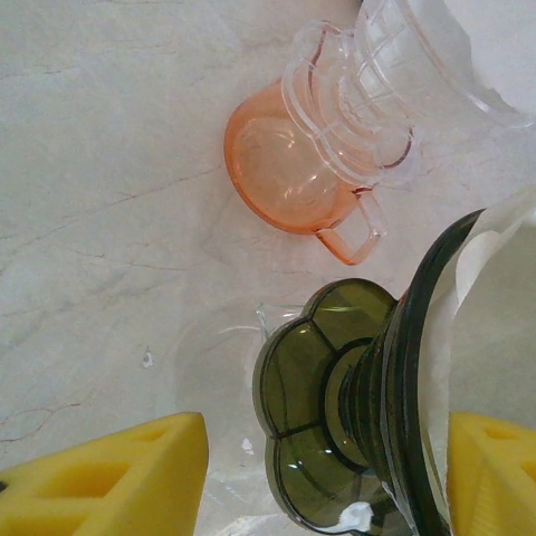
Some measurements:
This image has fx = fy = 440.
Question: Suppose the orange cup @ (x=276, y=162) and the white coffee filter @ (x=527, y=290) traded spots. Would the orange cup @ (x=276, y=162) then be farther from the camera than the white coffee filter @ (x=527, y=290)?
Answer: no

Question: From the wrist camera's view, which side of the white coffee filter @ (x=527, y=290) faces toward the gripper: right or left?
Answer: left

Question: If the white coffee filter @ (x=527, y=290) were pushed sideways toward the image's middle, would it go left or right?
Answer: left

